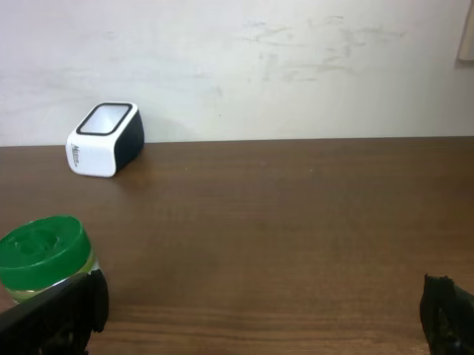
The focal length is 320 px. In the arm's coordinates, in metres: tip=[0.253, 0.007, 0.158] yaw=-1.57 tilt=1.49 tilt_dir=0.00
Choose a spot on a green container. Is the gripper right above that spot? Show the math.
Green container: pixel (43, 252)
Where the gripper would land: below the picture
Gap right in the picture ≈ -0.167 m
Gap up in the picture ≈ 0.117 m
Picture right, in the arm's axes = (cos(yaw), sin(yaw)) = (cos(-1.57), sin(-1.57)) = (0.001, -1.000)
Picture up, in the arm's axes = (-sin(yaw), cos(yaw)) = (1.000, 0.001)
Move = gap right × picture right + gap up × picture up = -0.167 × (0.001, -1.000) + 0.117 × (1.000, 0.001) = (0.117, 0.167) m
New position = tip + move = (0.253, 0.007) + (0.117, 0.167) = (0.370, 0.174) m
Distance to move = √(0.117² + 0.167²) = 0.204 m
Lined up (within 0.02 m)? 0.204 ≥ 0.02, so no
